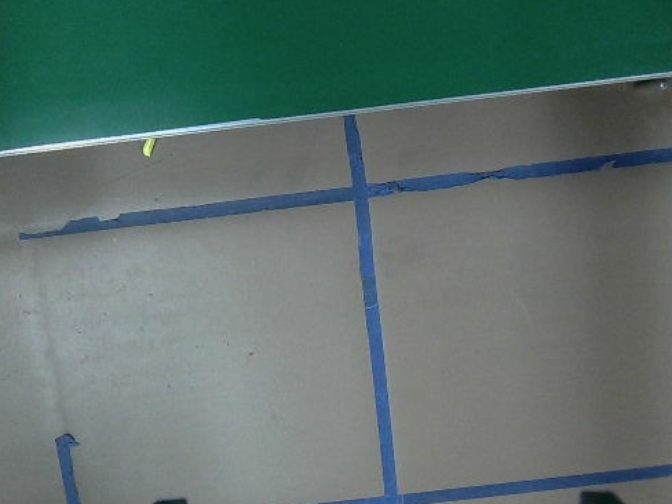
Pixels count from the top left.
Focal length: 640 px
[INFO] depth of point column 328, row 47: 380 millimeters
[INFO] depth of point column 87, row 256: 469 millimeters
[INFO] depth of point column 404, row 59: 381 millimeters
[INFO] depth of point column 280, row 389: 482 millimeters
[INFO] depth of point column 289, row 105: 383 millimeters
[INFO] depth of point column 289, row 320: 476 millimeters
